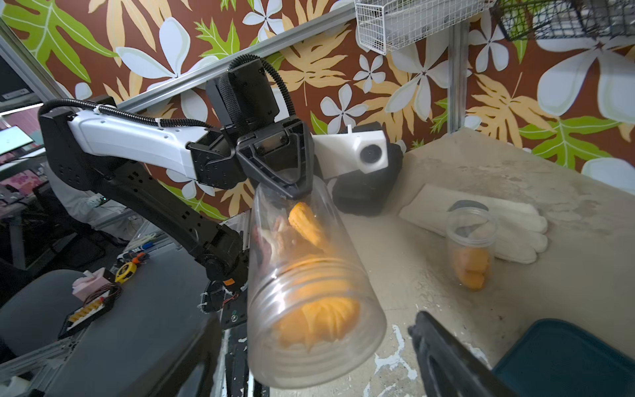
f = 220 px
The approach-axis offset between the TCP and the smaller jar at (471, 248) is 19.4 centimetres.
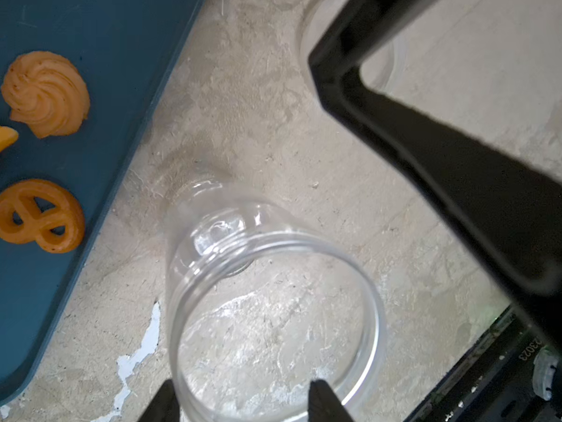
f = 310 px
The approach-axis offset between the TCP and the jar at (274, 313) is 10.2 centimetres.
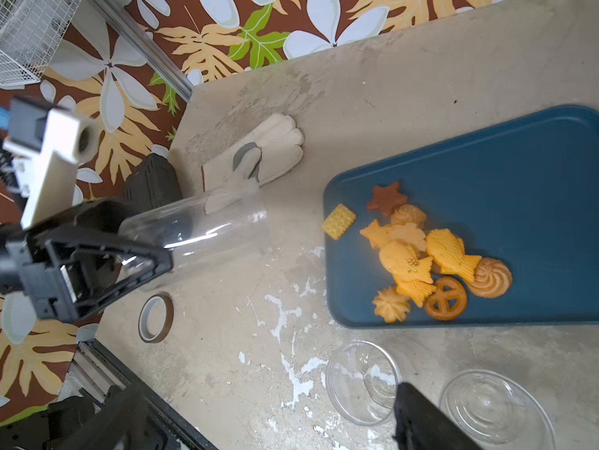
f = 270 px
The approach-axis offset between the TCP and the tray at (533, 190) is 23.5 centimetres.
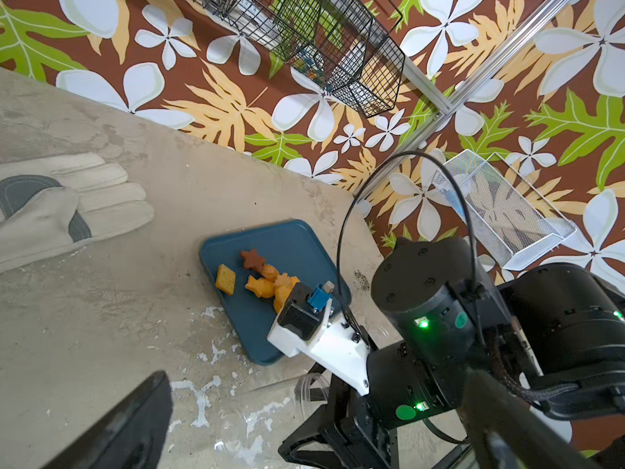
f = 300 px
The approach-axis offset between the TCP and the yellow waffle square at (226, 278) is 32.7 centimetres.
